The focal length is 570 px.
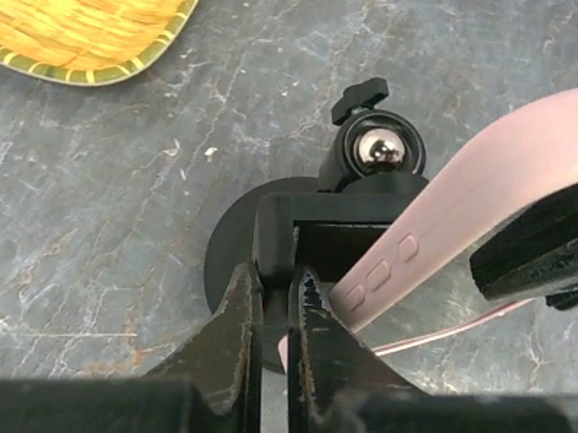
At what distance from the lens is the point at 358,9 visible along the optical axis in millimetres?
405

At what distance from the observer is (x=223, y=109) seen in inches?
14.81

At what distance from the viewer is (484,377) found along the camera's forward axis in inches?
12.86

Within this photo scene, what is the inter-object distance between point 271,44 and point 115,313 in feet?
0.680

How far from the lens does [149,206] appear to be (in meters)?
0.353

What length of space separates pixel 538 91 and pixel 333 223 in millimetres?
311

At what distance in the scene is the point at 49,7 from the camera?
15.19 inches

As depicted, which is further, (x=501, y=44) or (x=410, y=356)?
(x=501, y=44)

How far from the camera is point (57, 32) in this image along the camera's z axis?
1.244 feet

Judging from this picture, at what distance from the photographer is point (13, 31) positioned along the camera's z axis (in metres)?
0.370

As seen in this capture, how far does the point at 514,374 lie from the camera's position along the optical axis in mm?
328

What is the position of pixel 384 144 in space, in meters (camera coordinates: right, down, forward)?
(0.027, -0.020, 0.160)

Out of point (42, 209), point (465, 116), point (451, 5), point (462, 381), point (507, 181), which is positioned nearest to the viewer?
point (507, 181)

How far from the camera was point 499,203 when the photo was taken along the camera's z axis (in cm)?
7.3

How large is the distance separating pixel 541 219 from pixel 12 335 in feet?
1.016

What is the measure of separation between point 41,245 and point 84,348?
0.227 feet

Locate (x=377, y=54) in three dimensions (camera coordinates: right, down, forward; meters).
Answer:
(0.061, -0.113, 0.393)

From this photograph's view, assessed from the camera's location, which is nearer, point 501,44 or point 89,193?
point 89,193

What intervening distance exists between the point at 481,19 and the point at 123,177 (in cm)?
27.3

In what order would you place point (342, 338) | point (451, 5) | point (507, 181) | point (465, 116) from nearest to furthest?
point (507, 181) < point (342, 338) < point (465, 116) < point (451, 5)

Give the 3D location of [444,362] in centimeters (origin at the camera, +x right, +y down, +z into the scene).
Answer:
(8.9, 8.4, 32.9)

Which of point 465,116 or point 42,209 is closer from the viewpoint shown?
point 42,209

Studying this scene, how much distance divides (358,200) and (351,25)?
29.4 centimetres
